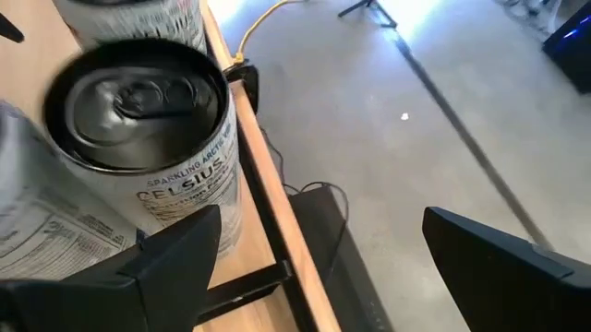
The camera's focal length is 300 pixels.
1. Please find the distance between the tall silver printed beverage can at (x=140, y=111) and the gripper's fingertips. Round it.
about 3 inches
